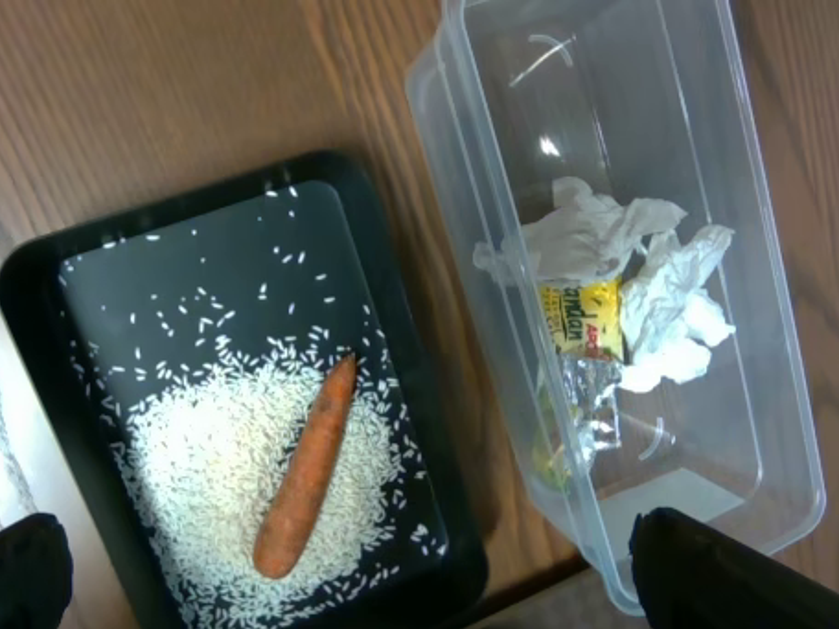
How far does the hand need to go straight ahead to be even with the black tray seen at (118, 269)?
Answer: 231 millimetres or so.
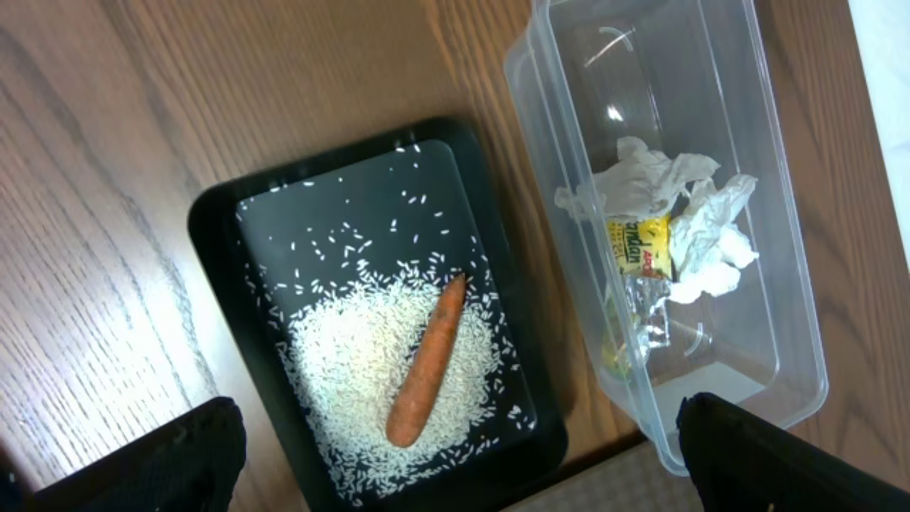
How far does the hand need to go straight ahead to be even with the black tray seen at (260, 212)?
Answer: 227 millimetres or so.
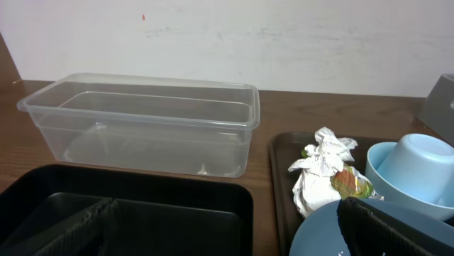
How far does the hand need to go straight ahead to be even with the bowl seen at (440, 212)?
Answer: 115 millimetres or so.
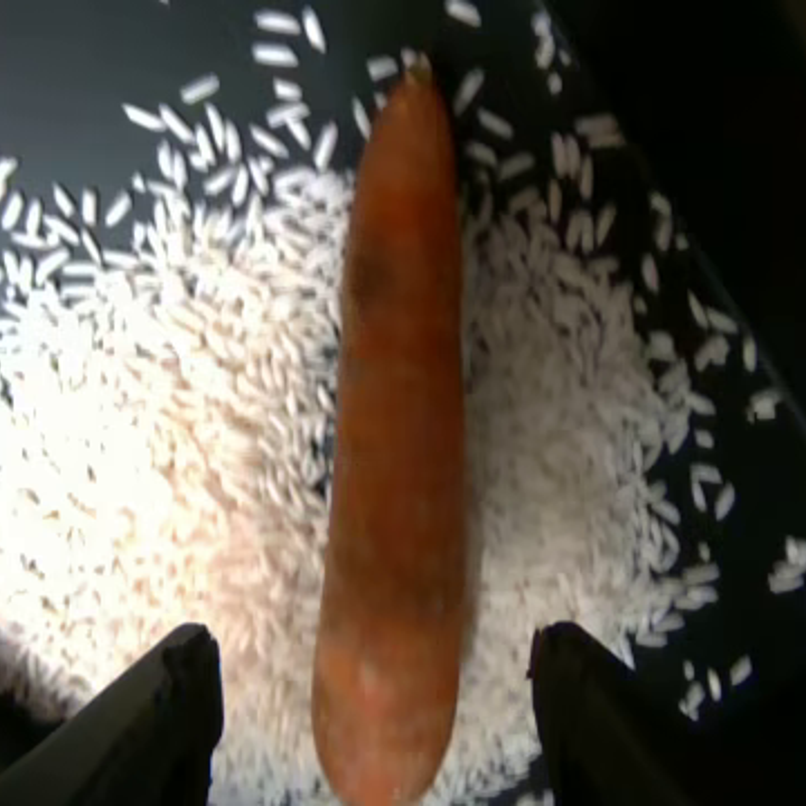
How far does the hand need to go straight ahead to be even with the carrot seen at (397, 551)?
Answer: 24 millimetres or so.
